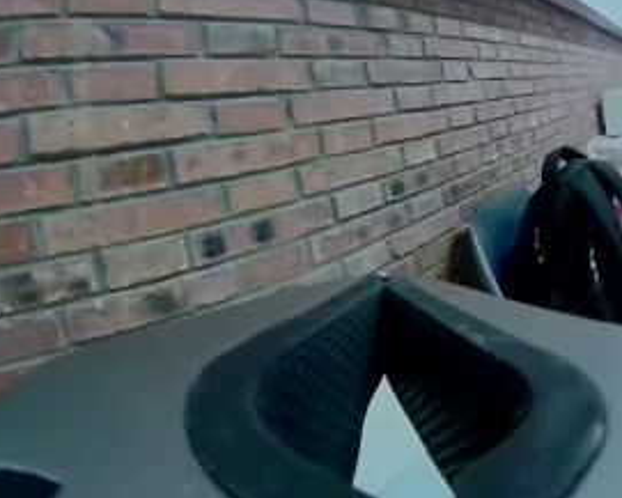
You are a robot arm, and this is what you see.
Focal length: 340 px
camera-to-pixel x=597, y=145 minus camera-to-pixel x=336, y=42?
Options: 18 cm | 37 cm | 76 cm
76 cm
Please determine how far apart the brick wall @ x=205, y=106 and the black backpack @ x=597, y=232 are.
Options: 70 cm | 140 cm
70 cm
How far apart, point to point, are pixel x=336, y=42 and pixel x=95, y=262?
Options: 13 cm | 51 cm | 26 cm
51 cm
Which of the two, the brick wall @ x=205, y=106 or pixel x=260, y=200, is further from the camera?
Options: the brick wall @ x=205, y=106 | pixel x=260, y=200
pixel x=260, y=200
